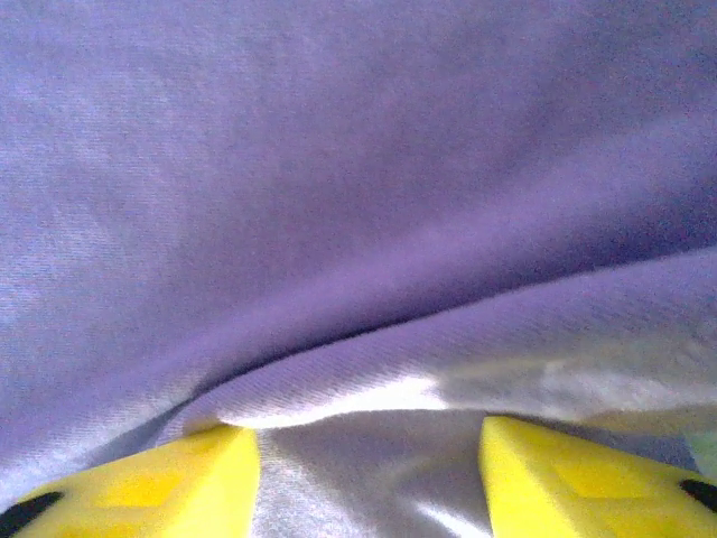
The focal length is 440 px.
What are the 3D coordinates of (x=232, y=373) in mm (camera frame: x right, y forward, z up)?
(-28, 94, -23)

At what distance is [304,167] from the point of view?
86mm

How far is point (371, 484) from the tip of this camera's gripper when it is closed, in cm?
1.3

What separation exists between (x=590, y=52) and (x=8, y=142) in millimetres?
116

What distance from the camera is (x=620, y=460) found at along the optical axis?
0.07 meters

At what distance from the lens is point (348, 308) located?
0.294 ft

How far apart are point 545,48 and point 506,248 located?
37mm

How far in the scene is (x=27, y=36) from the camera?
8.5 centimetres

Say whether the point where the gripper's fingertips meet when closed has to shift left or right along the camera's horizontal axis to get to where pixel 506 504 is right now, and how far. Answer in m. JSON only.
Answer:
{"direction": "right", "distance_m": 0.025}

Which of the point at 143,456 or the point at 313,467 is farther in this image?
the point at 313,467

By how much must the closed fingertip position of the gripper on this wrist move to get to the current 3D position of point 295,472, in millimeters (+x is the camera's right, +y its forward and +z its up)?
(-17, 5, -9)

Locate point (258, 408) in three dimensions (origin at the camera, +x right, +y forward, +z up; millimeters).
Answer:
(-21, 86, -28)

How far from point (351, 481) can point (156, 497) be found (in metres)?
0.04

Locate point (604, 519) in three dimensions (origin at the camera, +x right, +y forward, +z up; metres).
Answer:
(0.032, 0.056, -0.032)

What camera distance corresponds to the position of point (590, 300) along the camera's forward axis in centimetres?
7.9

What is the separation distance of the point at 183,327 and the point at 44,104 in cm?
5.3

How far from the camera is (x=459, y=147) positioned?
3.30 inches

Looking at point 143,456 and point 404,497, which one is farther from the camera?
point 404,497

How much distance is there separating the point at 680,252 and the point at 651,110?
0.091 ft

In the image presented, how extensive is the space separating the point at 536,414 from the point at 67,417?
10.4cm

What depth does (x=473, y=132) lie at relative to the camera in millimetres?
83

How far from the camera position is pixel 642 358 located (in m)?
0.08

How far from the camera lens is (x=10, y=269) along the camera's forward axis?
0.307ft
